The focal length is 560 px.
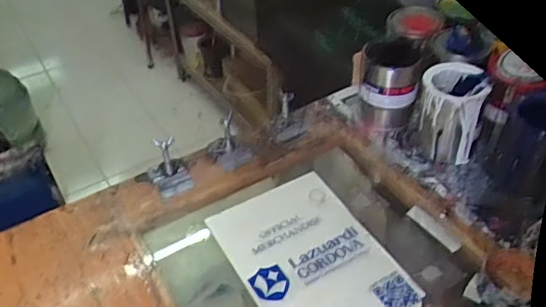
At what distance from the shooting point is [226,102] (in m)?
2.013

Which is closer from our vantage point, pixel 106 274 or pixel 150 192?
pixel 106 274

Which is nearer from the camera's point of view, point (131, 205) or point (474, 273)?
point (474, 273)

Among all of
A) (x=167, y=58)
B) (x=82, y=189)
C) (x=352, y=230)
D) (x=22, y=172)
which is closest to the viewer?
(x=352, y=230)

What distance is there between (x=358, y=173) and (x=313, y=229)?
25.5cm

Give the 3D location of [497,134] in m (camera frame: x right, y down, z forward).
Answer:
(0.385, -0.032, 0.963)

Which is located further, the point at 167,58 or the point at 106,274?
the point at 167,58

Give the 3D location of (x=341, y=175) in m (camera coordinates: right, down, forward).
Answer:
(0.133, 0.043, 1.081)

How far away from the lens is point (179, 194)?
3.073 feet

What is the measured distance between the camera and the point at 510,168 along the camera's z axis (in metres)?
0.902

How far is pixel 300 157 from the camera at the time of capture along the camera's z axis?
101.3cm

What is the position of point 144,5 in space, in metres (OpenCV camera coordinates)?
(-0.549, -0.634, 2.404)

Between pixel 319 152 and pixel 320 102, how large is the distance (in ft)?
0.387

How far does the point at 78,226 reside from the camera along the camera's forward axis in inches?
34.76

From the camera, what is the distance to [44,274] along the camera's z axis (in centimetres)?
83.3

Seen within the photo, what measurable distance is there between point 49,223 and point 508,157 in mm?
749

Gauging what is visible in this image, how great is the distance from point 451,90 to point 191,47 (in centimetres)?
139.4

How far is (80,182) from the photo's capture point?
201.5 centimetres

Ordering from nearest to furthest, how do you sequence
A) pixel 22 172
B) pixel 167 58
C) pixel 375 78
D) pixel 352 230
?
pixel 352 230 → pixel 375 78 → pixel 22 172 → pixel 167 58

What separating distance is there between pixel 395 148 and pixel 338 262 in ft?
0.892

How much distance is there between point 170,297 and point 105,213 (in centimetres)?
19.9

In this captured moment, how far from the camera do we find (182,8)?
6.581 ft

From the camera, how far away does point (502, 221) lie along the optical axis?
2.833ft
